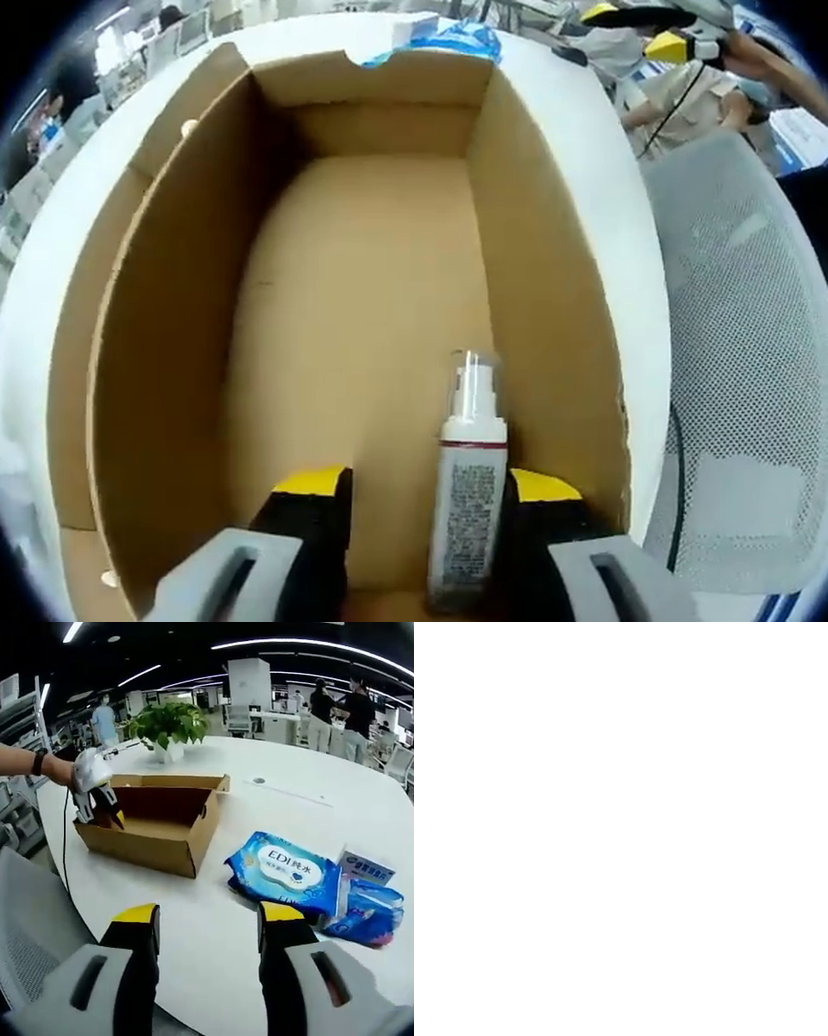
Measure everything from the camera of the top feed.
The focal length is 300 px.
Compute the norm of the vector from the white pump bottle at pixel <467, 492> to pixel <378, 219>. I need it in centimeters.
15.4 centimeters
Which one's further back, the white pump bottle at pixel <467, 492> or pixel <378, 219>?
pixel <378, 219>
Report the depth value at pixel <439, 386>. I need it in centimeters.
14.3 centimeters
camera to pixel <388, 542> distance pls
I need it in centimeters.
11.2 centimeters
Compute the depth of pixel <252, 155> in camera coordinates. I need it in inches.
6.1 inches
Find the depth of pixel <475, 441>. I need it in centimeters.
9.6 centimeters
